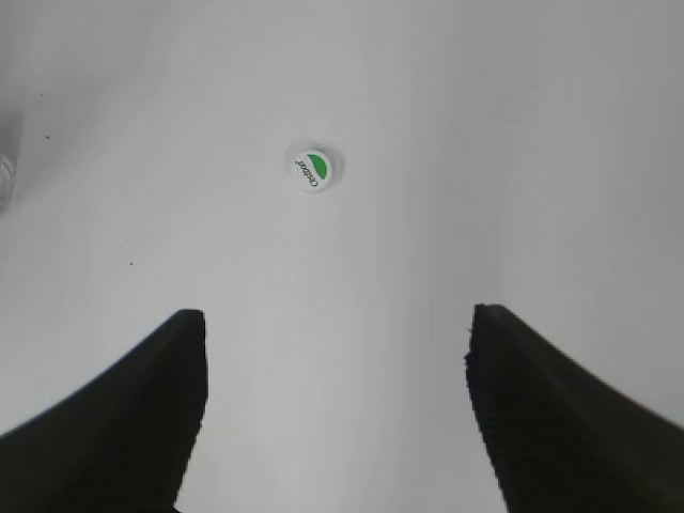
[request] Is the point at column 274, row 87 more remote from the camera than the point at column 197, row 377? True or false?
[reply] true
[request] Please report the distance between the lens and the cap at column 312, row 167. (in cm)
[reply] Close to 37 cm.
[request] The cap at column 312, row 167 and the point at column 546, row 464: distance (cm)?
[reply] Estimated: 31 cm.
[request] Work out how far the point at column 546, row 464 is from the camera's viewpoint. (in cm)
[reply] Looks like 8 cm.
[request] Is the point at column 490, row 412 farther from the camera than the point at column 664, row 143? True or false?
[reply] false
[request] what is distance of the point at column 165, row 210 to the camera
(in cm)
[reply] Somewhere near 38 cm.
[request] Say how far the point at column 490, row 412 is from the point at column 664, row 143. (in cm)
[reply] About 35 cm, straight-line.
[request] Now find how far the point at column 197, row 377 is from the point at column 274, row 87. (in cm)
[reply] The distance is about 31 cm.
